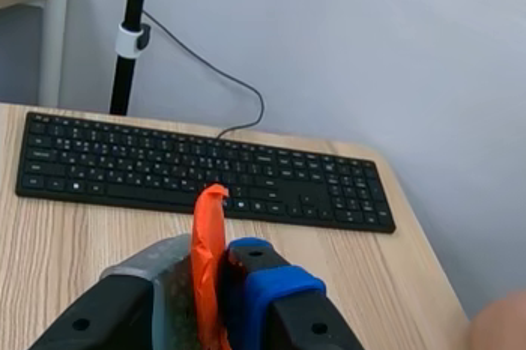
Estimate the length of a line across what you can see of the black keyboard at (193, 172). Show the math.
Actual span ≈ 41.0 cm
Endpoints: (21, 153), (385, 195)
Apparent span = √((385 − 21)² + (195 − 153)²) = 366 px
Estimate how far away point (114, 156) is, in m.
0.616
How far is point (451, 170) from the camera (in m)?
0.764
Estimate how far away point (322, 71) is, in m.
0.783
